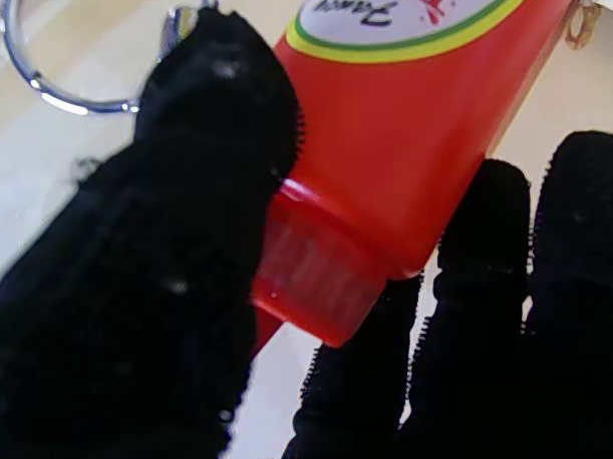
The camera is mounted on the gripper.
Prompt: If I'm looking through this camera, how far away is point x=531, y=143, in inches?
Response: 10.9

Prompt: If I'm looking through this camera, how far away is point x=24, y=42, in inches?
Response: 13.7

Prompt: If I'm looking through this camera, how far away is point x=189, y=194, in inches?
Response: 2.8

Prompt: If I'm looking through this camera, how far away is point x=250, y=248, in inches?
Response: 3.0

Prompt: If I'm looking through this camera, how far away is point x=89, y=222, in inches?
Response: 2.7

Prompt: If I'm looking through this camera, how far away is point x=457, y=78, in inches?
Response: 4.4

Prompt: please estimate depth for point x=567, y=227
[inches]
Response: 4.2

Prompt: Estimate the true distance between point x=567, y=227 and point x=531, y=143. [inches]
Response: 7.4

